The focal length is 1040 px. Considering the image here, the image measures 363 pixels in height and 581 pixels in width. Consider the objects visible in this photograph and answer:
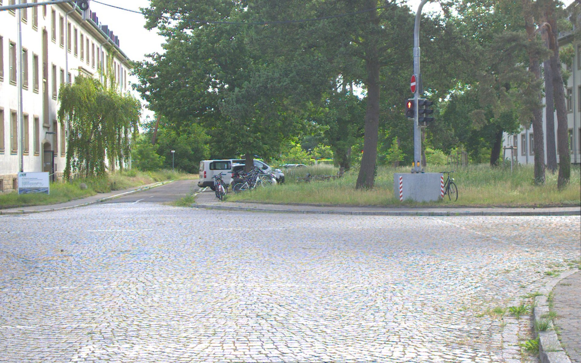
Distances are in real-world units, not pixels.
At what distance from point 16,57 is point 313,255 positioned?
37651 mm

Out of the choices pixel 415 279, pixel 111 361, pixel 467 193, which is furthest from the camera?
pixel 467 193

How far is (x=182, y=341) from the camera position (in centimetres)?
882

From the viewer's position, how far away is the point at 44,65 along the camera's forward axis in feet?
192

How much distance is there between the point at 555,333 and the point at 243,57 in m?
44.5

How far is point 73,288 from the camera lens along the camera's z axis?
12.5 m

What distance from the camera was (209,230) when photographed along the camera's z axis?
74.2 ft

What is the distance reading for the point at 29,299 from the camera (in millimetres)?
11601

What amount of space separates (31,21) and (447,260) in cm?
4281

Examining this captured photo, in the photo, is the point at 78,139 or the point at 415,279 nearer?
the point at 415,279

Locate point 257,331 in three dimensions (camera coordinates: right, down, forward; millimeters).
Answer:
(-272, 1366, 9244)

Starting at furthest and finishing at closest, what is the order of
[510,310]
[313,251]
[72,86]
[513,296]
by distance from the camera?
[72,86]
[313,251]
[513,296]
[510,310]

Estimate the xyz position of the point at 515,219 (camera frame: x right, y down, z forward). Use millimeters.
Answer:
(5709, 1030, 26055)

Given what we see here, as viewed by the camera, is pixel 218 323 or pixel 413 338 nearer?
pixel 413 338

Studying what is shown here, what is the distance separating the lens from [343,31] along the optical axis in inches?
1448

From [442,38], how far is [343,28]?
16.4 ft

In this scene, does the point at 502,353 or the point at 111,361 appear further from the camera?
the point at 502,353

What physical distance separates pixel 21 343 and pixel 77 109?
54619mm

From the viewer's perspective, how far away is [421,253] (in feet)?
56.4

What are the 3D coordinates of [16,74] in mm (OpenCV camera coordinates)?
(-13334, -5026, 50859)

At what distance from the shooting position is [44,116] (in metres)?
57.6

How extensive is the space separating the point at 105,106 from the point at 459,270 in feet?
166

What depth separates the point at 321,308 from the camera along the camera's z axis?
35.3 feet
